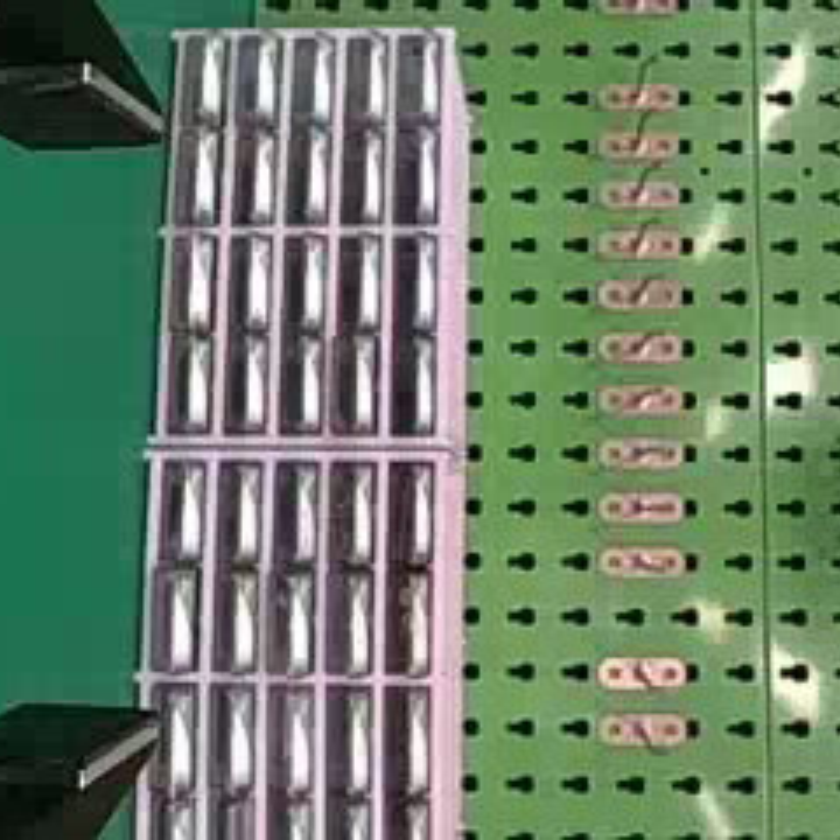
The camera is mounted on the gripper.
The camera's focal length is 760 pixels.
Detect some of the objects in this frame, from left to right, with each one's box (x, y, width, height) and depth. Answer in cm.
silver metal part: [158, 686, 42, 112]; 53.1 cm
silver metal part: [158, 570, 42, 106]; 53.8 cm
silver metal part: [164, 462, 42, 102]; 55.3 cm
silver metal part: [172, 336, 42, 94]; 55.8 cm
silver metal part: [172, 234, 45, 102]; 56.4 cm
silver metal part: [214, 686, 42, 112]; 53.3 cm
silver metal part: [220, 570, 39, 102]; 53.6 cm
silver metal part: [231, 336, 39, 98]; 56.0 cm
silver metal part: [234, 234, 42, 98]; 56.7 cm
silver metal part: [238, 35, 46, 91]; 57.7 cm
silver metal part: [273, 574, 42, 102]; 53.8 cm
silver metal part: [273, 686, 42, 112]; 52.9 cm
silver metal part: [298, 238, 31, 94]; 56.8 cm
silver metal part: [343, 690, 31, 104]; 52.9 cm
silver metal part: [343, 574, 31, 102]; 53.7 cm
silver metal part: [399, 574, 31, 105]; 54.3 cm
silver metal part: [402, 690, 28, 108]; 53.5 cm
silver metal part: [413, 234, 25, 98]; 55.8 cm
silver metal part: [416, 126, 25, 98]; 56.7 cm

